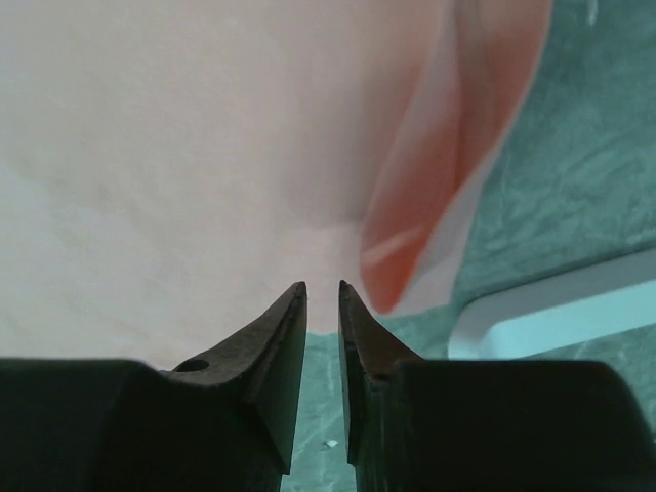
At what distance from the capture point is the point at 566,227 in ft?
0.59

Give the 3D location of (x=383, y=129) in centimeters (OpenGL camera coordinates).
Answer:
(1.8, 4.4, -15.4)

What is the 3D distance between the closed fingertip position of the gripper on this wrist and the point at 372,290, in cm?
3.9

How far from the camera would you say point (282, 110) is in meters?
0.15

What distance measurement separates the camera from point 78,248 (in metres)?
0.18

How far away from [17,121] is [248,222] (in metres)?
0.09

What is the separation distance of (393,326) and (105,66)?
0.17 meters

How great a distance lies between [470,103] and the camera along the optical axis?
0.15 metres

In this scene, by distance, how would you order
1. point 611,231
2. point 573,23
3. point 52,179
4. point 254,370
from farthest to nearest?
point 611,231
point 52,179
point 573,23
point 254,370

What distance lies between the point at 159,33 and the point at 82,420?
0.14m

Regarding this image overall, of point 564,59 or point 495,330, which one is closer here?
point 564,59

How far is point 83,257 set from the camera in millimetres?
180

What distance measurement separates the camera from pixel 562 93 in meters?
0.15

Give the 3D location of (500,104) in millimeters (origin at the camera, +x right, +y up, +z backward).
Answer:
(62, 52, -150)

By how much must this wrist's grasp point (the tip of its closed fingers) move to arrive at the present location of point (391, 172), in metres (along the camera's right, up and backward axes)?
(0.027, 0.047, -0.013)

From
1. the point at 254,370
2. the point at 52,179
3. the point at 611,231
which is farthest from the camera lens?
the point at 611,231

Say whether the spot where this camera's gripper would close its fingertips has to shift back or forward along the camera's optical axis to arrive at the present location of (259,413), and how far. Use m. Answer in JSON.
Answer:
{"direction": "back", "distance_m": 0.070}

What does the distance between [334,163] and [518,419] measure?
0.14 meters

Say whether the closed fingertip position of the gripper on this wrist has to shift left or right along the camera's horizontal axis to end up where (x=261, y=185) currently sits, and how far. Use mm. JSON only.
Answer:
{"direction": "left", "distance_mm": 25}

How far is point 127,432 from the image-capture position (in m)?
0.04

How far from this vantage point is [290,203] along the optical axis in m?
0.17

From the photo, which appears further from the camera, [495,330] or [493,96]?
[495,330]

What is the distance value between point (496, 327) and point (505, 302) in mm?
14

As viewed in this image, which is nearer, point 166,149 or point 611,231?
point 166,149

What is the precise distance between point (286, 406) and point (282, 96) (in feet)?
0.35

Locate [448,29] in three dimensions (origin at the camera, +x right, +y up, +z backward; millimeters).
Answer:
(38, 73, -137)

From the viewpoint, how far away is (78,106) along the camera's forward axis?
145 mm
